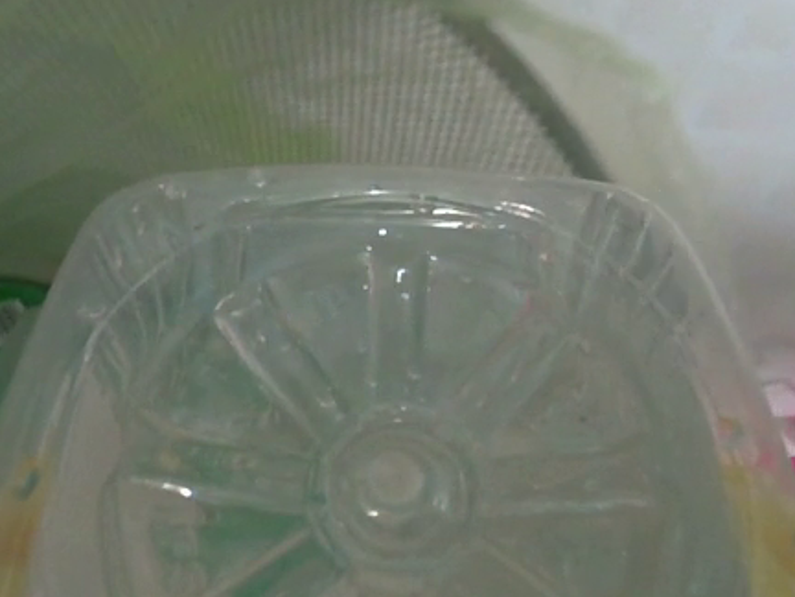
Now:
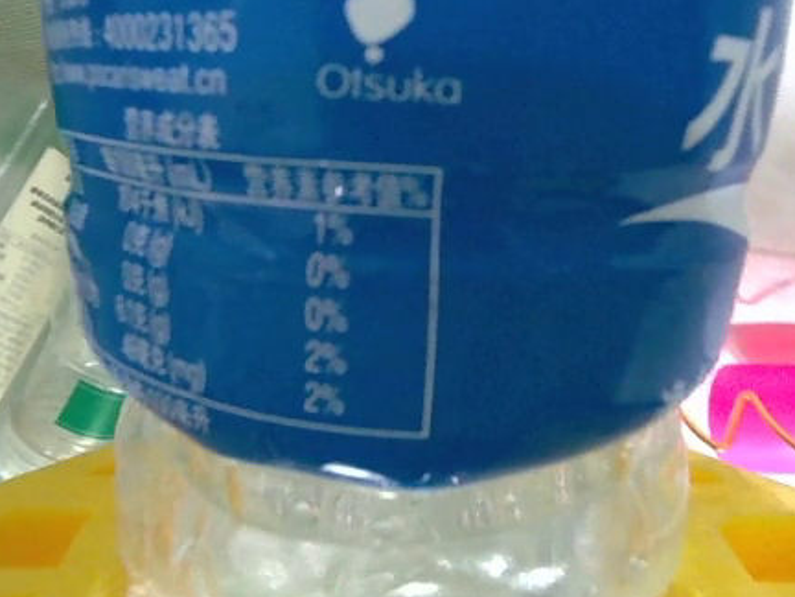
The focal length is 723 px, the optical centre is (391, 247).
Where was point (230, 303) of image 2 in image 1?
out of view
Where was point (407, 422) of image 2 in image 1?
out of view
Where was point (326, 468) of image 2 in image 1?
out of view
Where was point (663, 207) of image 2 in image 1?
out of view
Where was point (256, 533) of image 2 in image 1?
out of view
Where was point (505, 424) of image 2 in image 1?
out of view
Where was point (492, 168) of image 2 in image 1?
out of view
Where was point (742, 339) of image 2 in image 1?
out of view
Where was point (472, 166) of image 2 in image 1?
out of view
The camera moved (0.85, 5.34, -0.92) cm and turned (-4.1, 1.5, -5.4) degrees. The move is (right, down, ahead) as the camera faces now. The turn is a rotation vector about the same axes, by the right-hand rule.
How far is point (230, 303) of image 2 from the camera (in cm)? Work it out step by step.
Match in image 1: out of view, so can't triangulate
Depth: about 6.3 cm
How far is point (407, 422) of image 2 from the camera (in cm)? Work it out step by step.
Match in image 1: out of view, so can't triangulate
Depth: about 6.2 cm
